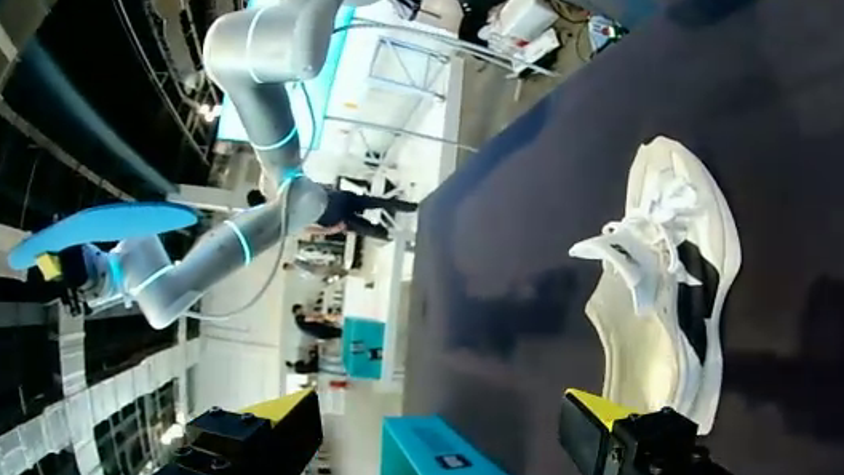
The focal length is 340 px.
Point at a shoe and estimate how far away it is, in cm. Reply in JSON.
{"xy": [672, 255], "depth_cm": 20.6}
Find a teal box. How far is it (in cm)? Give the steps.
Pixel: (362, 335)
Opposite edges: (363, 319), (363, 378)
Size in the image = 378 - 319 = 59 px
True size: about 29.5 cm
Depth = focal length * true size / size in the image = 340 * 29.5 / 59 = 170.0 cm
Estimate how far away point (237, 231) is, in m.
0.536
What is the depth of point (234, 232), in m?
0.535
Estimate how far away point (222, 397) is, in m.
5.549
